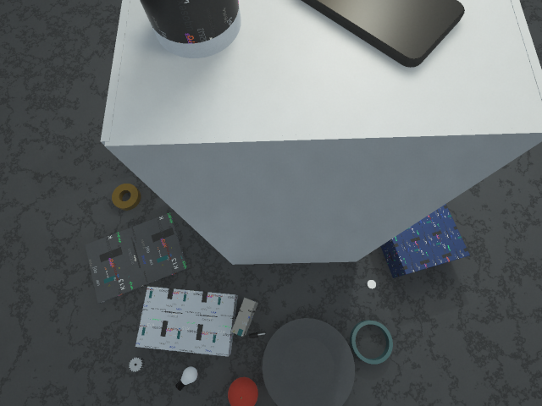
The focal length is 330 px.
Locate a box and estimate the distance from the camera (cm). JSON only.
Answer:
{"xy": [244, 317], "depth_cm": 72.3}

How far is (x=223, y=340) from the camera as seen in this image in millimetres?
753

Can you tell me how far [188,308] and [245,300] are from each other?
145mm

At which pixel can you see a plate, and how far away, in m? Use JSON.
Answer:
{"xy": [308, 364], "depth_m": 0.767}

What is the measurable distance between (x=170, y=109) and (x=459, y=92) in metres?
0.208

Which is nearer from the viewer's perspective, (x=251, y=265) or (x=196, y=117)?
(x=196, y=117)

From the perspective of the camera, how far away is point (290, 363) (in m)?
0.769

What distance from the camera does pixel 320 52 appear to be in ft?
0.834

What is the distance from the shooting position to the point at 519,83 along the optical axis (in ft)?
0.789

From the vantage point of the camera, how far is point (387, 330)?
0.766 metres

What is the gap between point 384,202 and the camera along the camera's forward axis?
0.373 meters

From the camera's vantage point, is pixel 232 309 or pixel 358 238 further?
pixel 232 309

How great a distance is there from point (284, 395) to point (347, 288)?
0.924ft

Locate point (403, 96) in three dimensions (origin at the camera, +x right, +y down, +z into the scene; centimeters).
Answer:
(9.5, -7.6, 24.0)

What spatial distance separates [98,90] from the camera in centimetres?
102.0

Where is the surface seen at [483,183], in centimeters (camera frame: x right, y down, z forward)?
(56.7, -5.3, 89.2)

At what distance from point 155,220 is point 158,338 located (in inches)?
11.55

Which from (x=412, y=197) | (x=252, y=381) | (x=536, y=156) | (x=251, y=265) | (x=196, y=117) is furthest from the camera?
(x=536, y=156)

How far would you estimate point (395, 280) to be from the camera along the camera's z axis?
2.698 ft
